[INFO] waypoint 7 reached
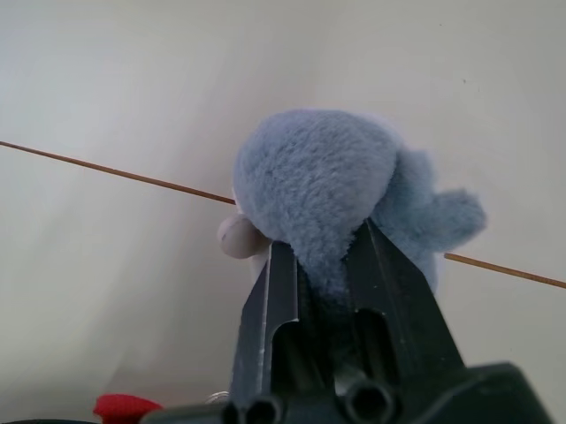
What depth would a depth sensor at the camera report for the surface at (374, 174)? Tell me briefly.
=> 3.2 in.
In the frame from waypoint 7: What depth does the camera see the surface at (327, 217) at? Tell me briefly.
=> Approximately 2.9 in.
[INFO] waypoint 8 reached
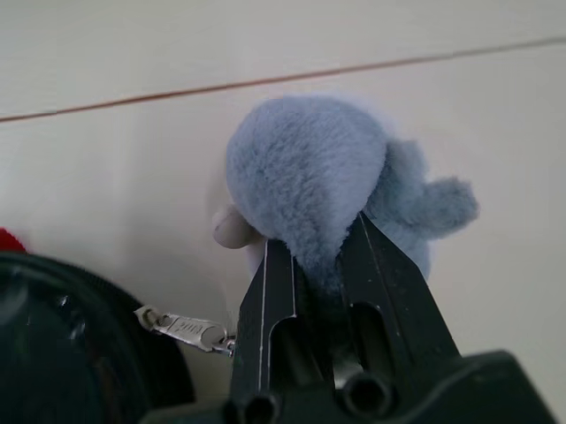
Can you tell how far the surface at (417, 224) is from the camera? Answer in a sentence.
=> The surface at (417, 224) sits about 3.5 in away.
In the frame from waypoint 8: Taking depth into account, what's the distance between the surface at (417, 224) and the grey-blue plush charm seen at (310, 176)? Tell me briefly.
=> Roughly 1.4 in.
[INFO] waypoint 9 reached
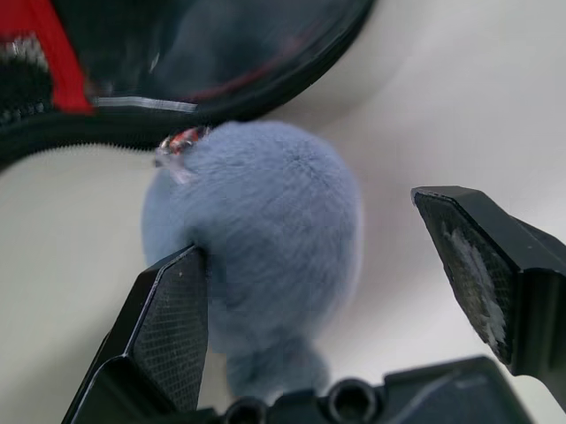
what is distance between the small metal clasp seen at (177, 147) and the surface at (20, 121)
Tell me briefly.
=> About 2.7 in.
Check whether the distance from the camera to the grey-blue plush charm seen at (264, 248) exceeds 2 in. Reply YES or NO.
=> YES.
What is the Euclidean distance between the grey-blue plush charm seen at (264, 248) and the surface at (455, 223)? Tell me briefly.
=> Just about 1.8 in.
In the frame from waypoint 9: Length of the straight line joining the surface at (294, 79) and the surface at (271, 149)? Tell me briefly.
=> Estimated: 2.2 in.
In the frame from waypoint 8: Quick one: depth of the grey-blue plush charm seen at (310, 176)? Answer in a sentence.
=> The camera is 2.9 in from the grey-blue plush charm seen at (310, 176).
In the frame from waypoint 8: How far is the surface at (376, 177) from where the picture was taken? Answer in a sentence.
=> It's 3.3 in away.
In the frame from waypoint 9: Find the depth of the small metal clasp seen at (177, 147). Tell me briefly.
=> 4.4 in.
